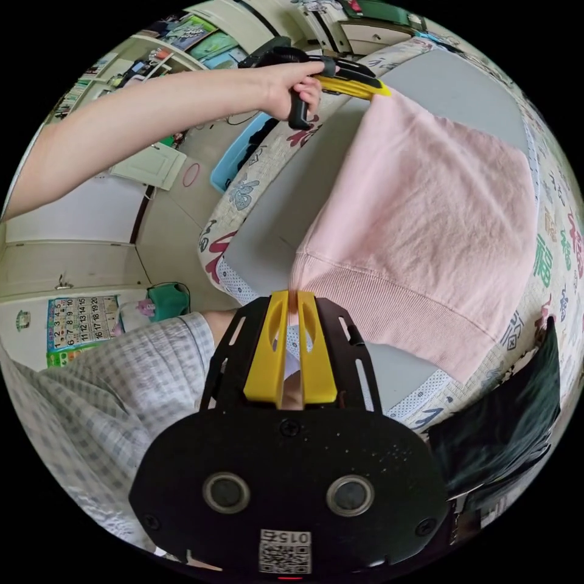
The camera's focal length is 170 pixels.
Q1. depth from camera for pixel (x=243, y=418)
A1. Somewhere near 47 mm.

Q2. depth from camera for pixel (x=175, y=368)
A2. Somewhere near 262 mm.

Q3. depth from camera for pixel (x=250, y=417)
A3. Somewhere near 47 mm.

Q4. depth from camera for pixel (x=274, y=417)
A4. Somewhere near 48 mm.

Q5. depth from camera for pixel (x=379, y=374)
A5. Somewhere near 231 mm.

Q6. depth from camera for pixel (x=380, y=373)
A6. Somewhere near 231 mm.

